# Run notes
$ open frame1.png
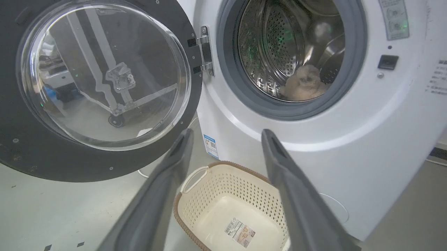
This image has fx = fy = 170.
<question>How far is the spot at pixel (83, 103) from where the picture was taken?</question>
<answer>14.0 inches</answer>
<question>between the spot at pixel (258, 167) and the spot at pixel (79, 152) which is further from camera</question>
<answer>the spot at pixel (258, 167)</answer>
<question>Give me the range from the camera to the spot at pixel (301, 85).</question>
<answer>20.3 inches</answer>
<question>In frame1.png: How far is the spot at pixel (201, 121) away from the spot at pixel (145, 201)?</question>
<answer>25.2 inches</answer>
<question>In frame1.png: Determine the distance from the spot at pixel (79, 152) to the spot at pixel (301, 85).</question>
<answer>23.3 inches</answer>
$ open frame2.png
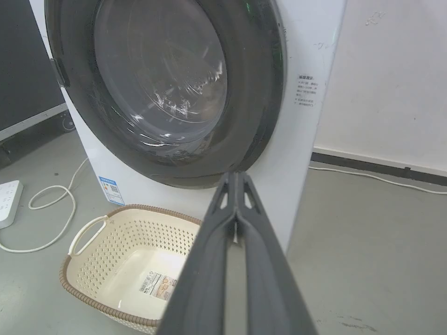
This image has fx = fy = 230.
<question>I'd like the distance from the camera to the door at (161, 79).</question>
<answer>18.9 inches</answer>
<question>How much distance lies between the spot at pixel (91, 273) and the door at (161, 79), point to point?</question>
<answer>18.9 inches</answer>
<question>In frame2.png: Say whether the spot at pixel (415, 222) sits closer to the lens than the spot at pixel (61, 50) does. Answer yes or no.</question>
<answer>no</answer>
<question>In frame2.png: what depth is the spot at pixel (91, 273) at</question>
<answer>21.4 inches</answer>
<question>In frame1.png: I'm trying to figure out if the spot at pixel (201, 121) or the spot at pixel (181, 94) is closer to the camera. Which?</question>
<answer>the spot at pixel (181, 94)</answer>
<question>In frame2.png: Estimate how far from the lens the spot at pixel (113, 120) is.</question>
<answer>20.7 inches</answer>
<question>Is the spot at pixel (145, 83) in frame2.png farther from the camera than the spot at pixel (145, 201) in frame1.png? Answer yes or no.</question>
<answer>yes</answer>
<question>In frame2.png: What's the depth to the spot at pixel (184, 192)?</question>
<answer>23.6 inches</answer>
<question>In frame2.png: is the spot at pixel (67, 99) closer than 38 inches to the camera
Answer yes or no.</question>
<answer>yes</answer>
